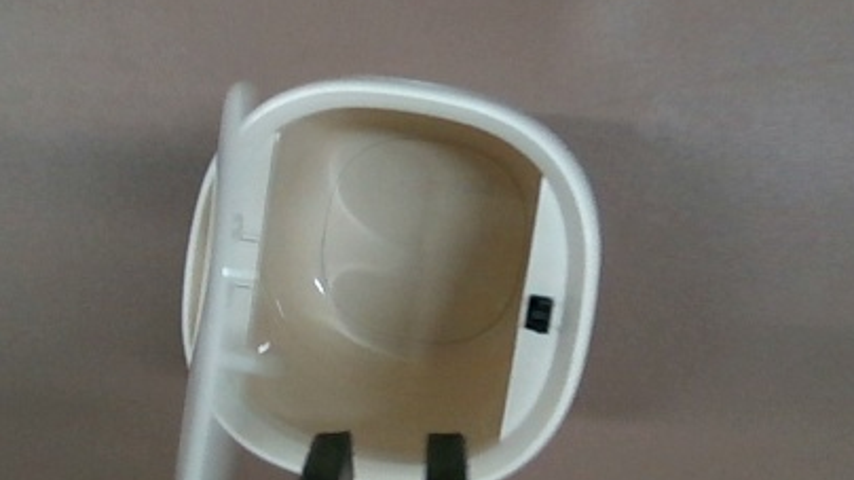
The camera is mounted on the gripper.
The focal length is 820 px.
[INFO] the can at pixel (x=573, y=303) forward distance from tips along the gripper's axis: 11 centimeters
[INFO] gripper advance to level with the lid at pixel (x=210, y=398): 11 centimeters
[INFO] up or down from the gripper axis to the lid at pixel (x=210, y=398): down
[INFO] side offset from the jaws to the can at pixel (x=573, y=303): 5 centimeters to the right
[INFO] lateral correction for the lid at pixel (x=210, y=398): left
